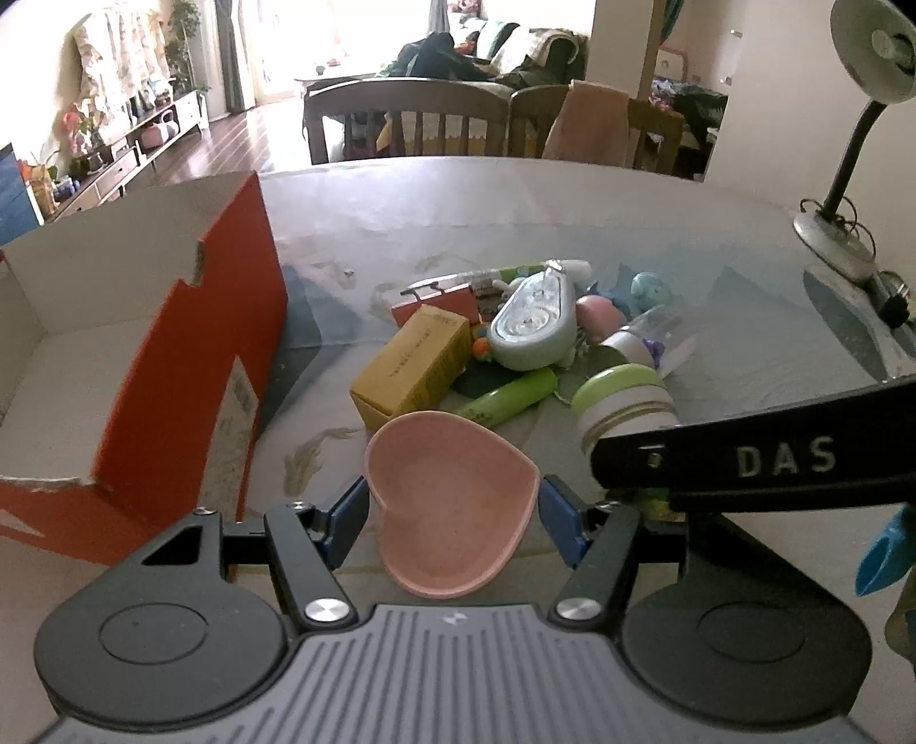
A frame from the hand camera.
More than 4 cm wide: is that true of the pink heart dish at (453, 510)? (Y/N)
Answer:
Y
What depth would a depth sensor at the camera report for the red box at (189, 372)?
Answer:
15.5 cm
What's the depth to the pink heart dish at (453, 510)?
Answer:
15.7 cm
